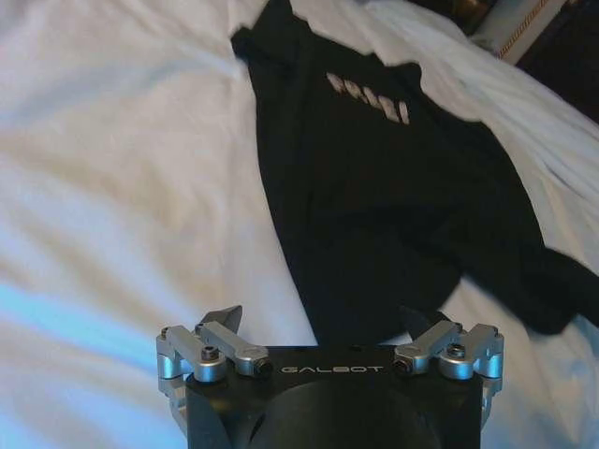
Question: Based on this photo, what's the distance between the T-shirt at 392,187 and pixel 575,388?
Answer: 27.2 cm

Question: I'd like the distance from the camera to the T-shirt at 392,187.
Answer: 38.0 cm

Question: Which of pixel 57,356 or pixel 292,222 is the shorter distance from the camera?
Answer: Pixel 57,356

